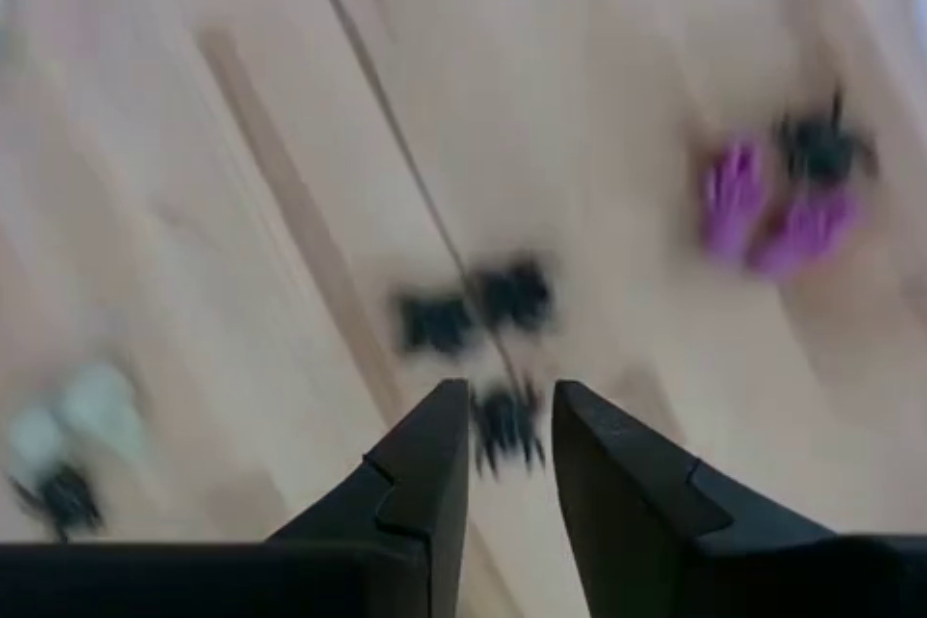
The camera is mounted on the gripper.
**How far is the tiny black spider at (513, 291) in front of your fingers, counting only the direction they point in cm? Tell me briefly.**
Looks like 9.0 centimetres.

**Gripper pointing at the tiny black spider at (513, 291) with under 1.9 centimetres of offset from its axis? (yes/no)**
Yes

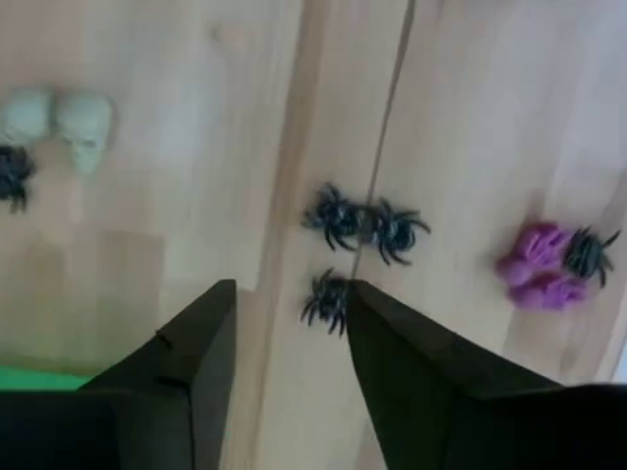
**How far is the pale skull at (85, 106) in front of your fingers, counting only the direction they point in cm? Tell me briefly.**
Looks like 7.4 centimetres.

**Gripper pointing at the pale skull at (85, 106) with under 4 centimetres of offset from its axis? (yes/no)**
No

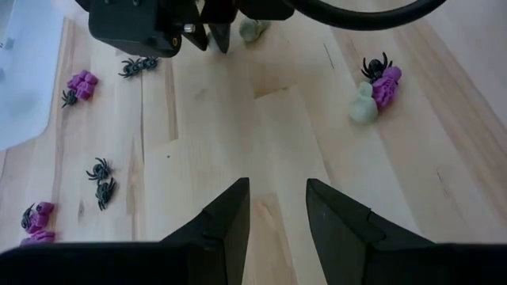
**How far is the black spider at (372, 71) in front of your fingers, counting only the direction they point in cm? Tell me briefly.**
Looks like 12.1 centimetres.

